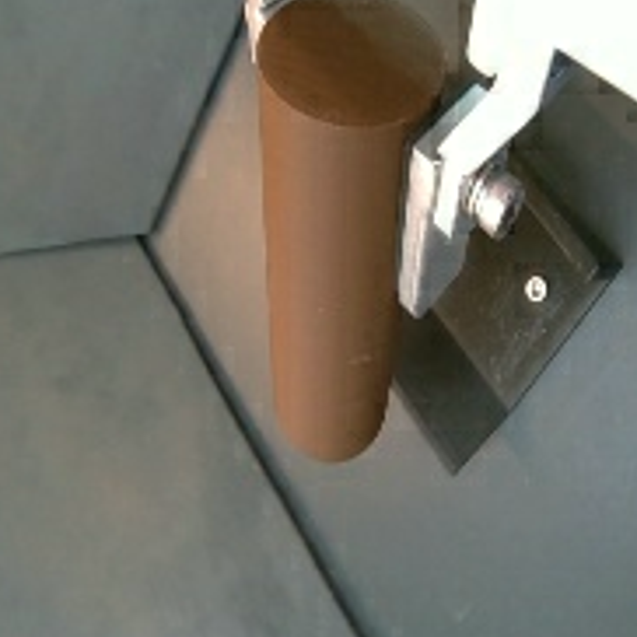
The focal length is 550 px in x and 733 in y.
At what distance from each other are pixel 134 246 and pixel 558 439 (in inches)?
13.17

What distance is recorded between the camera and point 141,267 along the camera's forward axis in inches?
17.35

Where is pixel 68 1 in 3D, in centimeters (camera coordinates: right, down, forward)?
(-16.8, -16.0, 37.0)

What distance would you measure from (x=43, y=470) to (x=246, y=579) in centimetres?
15.4

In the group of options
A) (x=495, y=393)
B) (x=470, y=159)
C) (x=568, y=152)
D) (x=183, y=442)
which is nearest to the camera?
(x=470, y=159)

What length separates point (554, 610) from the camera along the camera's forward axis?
279 millimetres

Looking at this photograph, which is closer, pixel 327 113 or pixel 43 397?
pixel 327 113

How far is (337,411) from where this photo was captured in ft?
0.522

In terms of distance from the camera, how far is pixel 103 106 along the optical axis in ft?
1.311

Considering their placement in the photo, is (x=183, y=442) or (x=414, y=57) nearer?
(x=414, y=57)

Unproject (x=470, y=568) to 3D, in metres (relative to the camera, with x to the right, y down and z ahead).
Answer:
(0.086, 0.106, 0.305)

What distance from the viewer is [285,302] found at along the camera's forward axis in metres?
0.141

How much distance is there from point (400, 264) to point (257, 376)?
0.269 meters

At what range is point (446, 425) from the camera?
0.276 m

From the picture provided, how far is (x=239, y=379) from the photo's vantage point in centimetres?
40.0

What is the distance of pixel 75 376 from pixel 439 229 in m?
0.358

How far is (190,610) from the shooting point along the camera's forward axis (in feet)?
1.139

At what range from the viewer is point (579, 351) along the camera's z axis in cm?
26.6

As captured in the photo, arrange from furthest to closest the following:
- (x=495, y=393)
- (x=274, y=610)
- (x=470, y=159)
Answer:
(x=274, y=610)
(x=495, y=393)
(x=470, y=159)

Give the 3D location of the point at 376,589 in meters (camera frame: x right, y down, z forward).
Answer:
(0.036, 0.128, 0.341)

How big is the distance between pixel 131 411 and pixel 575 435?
0.960 feet

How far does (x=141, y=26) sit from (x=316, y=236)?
0.313 m
